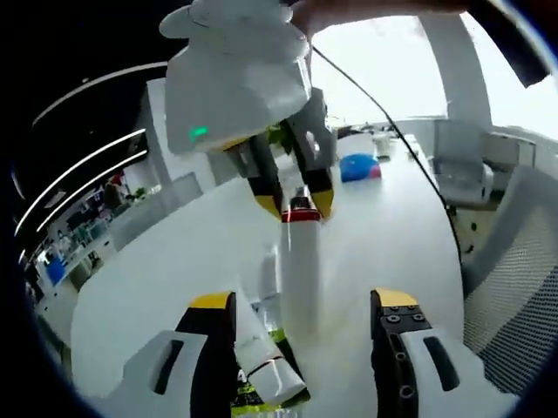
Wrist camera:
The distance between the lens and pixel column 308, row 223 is 18 cm.
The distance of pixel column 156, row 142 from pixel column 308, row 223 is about 270 cm.
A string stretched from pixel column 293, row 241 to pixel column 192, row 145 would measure 13 cm.
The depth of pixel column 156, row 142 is 181 cm.
